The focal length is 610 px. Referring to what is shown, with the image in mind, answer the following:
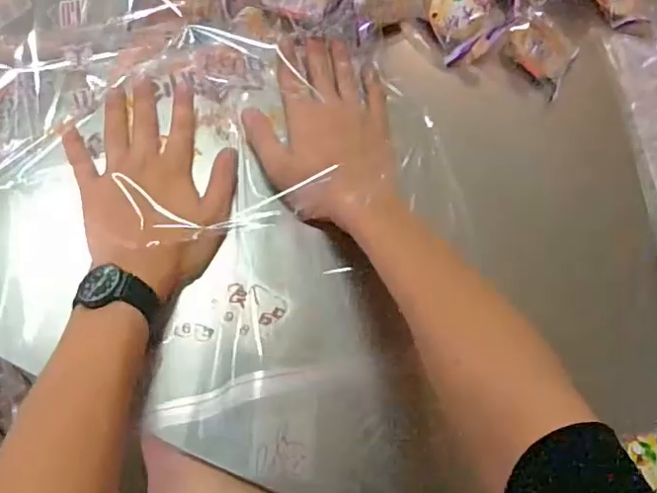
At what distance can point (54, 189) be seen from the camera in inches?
16.47

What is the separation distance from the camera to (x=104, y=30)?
454 millimetres

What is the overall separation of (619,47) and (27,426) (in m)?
0.653

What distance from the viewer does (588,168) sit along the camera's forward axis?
510mm

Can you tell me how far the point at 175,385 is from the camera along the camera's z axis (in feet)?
1.355

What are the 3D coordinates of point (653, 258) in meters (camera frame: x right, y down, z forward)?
(0.299, 0.001, 0.499)

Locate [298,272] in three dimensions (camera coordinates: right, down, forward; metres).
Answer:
(-0.022, 0.019, 0.448)

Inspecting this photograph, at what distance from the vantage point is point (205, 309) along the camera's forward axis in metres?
0.425

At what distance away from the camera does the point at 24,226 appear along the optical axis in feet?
1.342

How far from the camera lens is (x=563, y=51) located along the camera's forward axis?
522mm

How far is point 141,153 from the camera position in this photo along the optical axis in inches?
17.05

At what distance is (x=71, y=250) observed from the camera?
0.404 meters

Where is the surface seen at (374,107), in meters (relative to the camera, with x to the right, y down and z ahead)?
(0.039, -0.112, 0.485)
